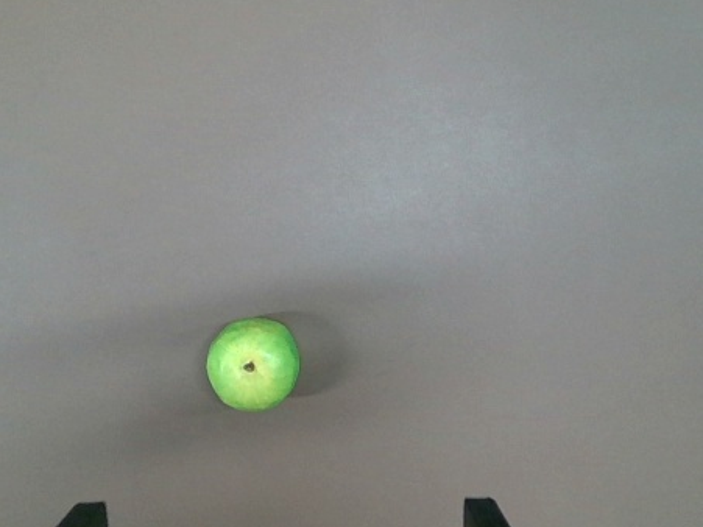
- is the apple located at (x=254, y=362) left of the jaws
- yes
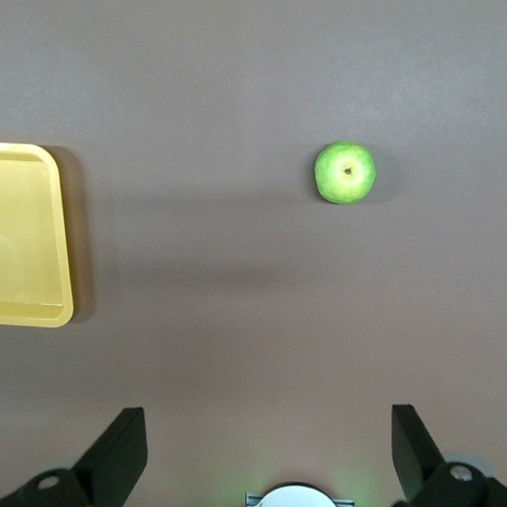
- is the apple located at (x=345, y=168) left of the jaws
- no
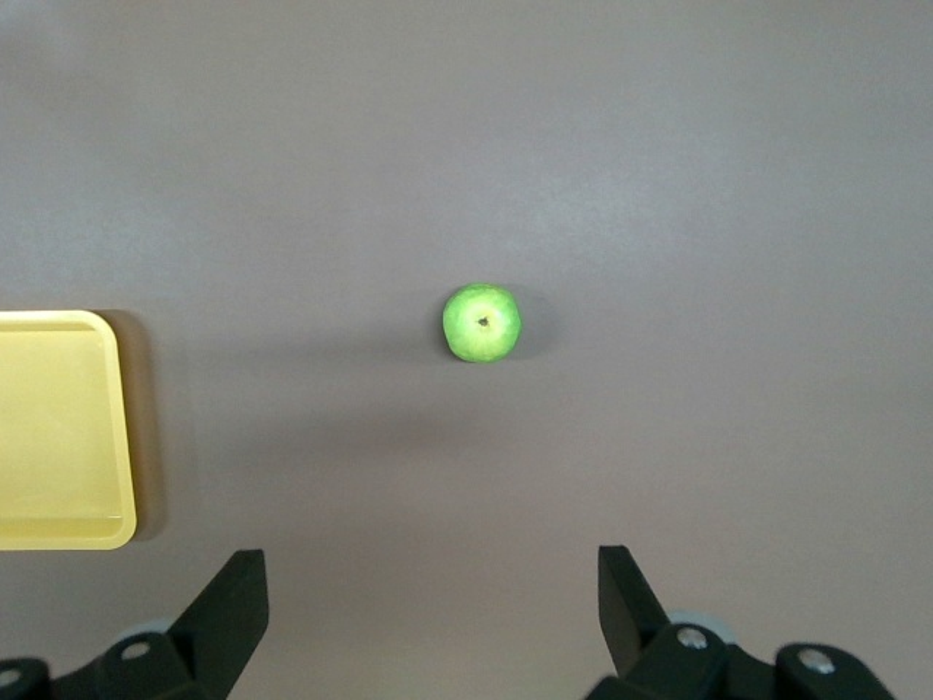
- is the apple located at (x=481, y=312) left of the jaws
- no
